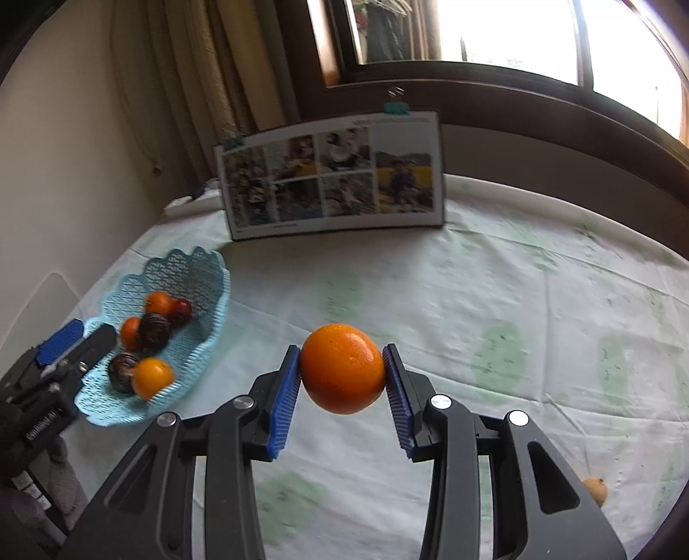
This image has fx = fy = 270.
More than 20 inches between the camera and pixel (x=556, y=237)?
No.

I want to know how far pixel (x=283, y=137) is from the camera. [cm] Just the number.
28.1

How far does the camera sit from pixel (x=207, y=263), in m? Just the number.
0.250

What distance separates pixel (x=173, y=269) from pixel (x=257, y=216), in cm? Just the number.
13.1

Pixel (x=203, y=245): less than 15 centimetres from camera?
No.

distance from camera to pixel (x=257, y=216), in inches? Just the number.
13.2

